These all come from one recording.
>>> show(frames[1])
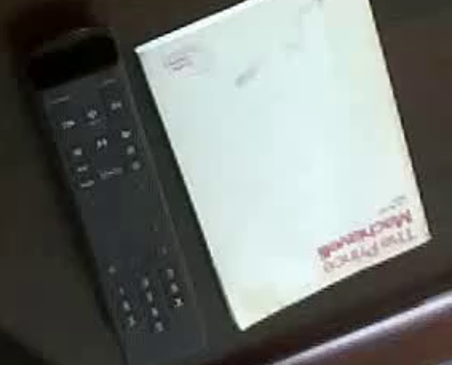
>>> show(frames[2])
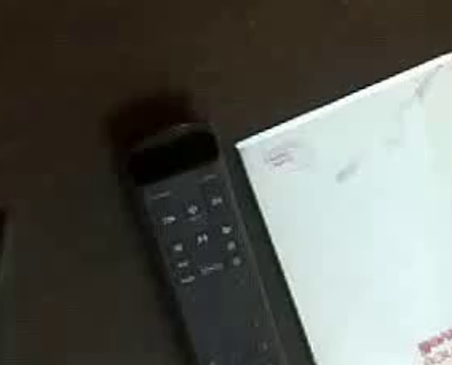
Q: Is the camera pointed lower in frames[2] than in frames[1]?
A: No
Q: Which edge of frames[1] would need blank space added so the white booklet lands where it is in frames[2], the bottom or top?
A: Top
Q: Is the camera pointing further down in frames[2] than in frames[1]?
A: No
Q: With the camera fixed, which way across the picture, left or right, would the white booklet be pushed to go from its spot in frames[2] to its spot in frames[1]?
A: Left
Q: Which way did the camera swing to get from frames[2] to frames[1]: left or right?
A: Right
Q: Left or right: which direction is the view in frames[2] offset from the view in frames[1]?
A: Left
